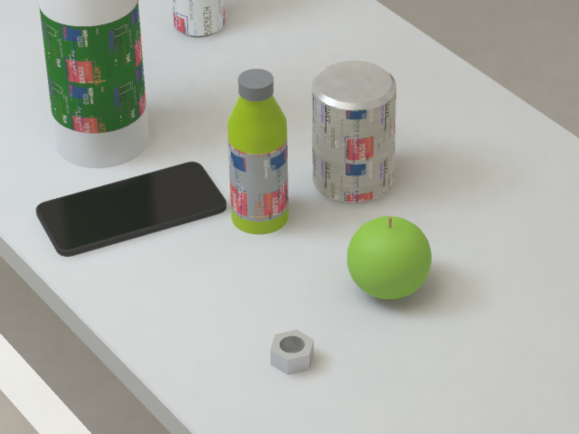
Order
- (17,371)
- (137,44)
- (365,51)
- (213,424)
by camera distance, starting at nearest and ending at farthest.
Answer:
(17,371) < (213,424) < (137,44) < (365,51)

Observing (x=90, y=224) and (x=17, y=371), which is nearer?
(x=17, y=371)

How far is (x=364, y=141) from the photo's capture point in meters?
1.60

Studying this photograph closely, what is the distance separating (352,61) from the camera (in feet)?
5.34

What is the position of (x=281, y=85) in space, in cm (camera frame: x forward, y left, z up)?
(179.5, 0.8, 12.9)

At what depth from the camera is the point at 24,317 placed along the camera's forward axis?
96.55 inches

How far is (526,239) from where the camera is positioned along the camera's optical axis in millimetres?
1605

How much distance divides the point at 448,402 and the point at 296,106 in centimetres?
42.6

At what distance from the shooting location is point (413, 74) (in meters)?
1.81

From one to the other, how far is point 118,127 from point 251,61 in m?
0.21

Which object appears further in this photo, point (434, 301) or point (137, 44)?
point (137, 44)

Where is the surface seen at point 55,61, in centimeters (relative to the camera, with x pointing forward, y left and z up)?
(163.4, 20.8, 13.9)

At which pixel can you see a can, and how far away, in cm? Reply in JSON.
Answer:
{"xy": [353, 131], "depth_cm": 159.3}

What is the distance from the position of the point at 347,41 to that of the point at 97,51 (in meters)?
0.33

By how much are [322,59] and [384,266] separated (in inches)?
15.22

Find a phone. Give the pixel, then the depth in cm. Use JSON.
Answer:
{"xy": [129, 208], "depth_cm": 163.3}

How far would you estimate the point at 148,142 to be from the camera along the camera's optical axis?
1724 millimetres

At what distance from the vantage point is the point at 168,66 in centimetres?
182.4

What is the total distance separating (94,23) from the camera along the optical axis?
5.236ft
